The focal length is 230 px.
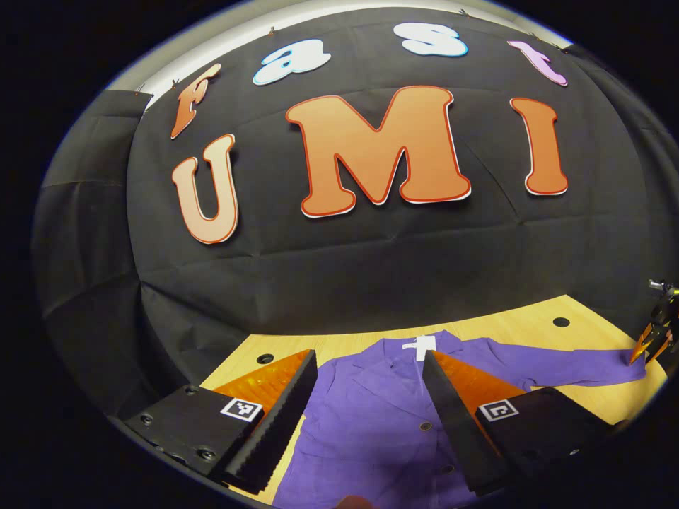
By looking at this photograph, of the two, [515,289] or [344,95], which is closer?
[344,95]

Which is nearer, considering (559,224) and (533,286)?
(559,224)

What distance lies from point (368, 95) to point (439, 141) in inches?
8.07

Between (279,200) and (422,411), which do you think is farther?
(279,200)

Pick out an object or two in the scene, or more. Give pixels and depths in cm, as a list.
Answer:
- purple ribbed-cloth garment [375, 417]: 31.2 cm

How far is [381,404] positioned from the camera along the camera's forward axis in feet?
1.13

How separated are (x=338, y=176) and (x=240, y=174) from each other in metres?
0.27

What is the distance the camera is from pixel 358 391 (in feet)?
1.36

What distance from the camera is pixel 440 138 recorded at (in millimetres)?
393

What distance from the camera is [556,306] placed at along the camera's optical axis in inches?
17.28

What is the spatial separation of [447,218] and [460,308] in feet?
1.03

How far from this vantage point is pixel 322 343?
67.1cm

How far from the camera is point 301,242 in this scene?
22.58 inches

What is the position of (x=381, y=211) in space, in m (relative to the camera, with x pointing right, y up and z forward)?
(0.094, 0.112, 0.502)

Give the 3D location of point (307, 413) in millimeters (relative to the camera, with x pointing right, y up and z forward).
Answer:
(-86, -390, 377)

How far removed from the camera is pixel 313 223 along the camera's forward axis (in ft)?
1.79

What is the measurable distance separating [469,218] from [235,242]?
24.64 inches

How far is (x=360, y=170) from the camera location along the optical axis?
46.5 cm
